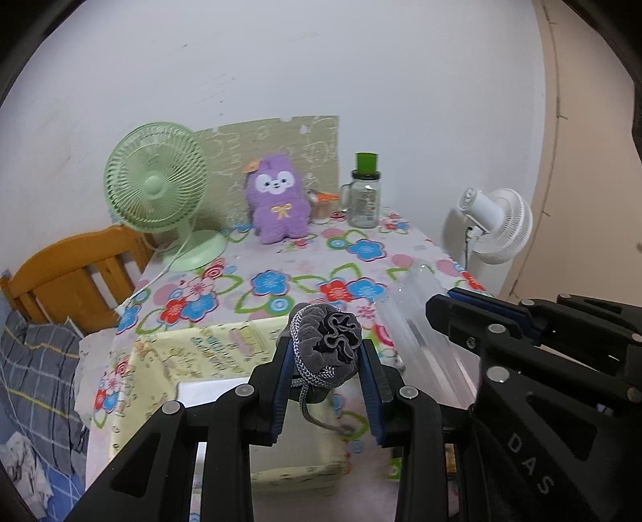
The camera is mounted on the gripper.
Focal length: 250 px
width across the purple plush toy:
129 mm.
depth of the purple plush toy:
535 mm.
